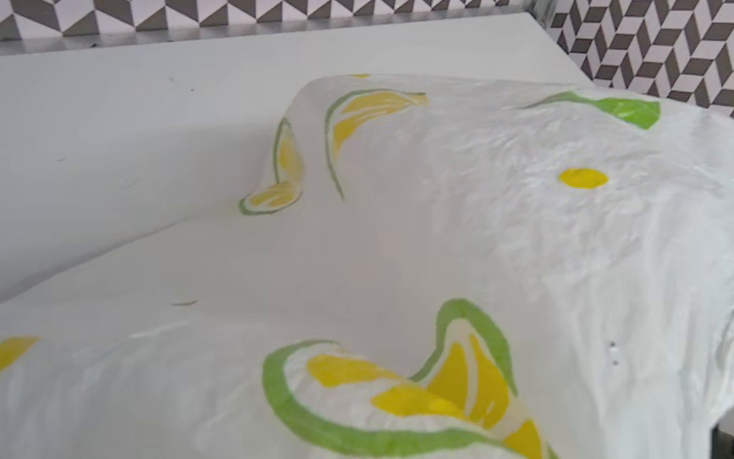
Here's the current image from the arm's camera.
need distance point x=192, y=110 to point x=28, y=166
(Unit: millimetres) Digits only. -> 107
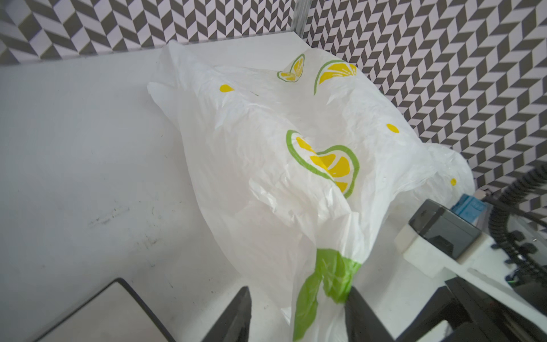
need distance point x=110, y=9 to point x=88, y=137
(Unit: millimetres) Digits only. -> 237
